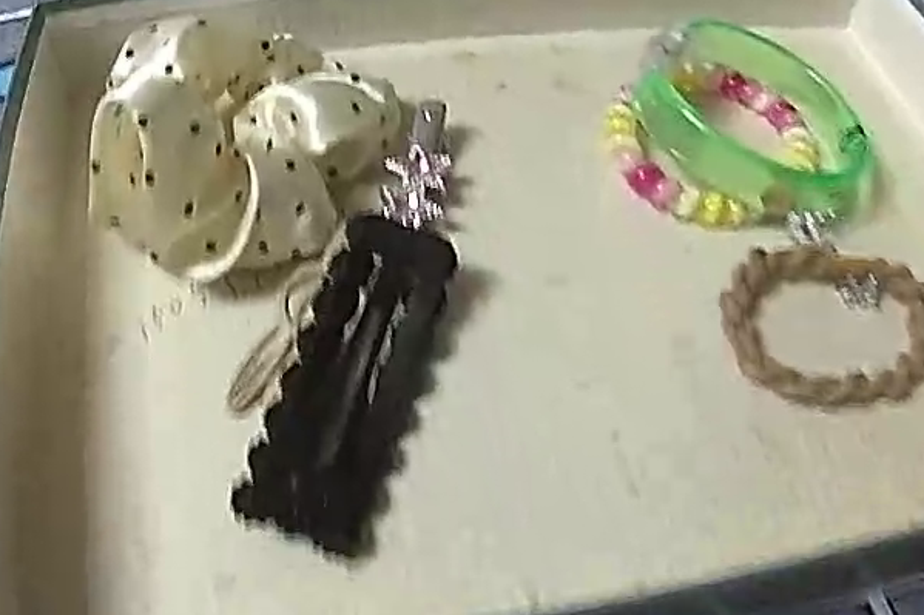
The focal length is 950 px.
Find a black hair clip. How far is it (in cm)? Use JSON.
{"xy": [337, 423], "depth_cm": 20.2}
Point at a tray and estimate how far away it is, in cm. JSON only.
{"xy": [594, 486], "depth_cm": 20.2}
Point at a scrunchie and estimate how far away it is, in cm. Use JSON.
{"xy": [235, 185], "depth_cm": 21.9}
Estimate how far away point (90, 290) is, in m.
0.238
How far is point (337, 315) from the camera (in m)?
0.214
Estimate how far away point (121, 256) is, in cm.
24.5
